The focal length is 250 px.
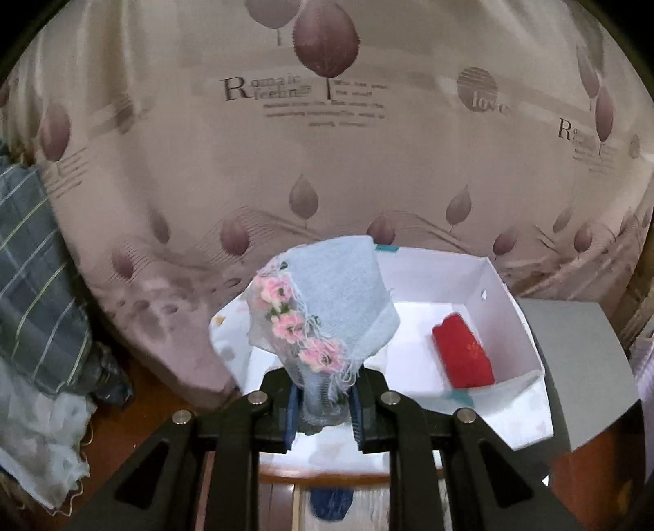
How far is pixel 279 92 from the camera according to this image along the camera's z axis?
0.297m

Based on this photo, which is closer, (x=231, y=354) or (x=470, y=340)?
(x=470, y=340)

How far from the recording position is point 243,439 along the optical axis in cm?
6.0

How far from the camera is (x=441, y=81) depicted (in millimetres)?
259

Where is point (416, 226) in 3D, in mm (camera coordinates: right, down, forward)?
(184, -111, 466)

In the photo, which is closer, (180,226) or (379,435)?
(379,435)

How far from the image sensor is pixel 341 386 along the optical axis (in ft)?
0.306

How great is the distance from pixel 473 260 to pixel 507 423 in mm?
271

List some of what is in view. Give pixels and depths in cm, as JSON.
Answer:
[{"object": "open shoe box", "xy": [486, 281], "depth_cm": 36.4}, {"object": "curtain", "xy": [171, 135], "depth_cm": 31.7}]

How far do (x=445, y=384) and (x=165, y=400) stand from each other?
917 mm

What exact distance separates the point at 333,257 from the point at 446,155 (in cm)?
37.8

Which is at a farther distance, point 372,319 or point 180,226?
point 180,226

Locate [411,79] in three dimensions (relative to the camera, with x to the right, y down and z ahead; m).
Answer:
(0.132, -0.302, 0.266)

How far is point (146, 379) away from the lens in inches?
30.64

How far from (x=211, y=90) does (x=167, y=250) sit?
327 mm

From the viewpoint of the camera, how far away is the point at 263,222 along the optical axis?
47.7 cm

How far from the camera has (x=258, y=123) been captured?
33.3 cm

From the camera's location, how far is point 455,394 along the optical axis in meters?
0.199
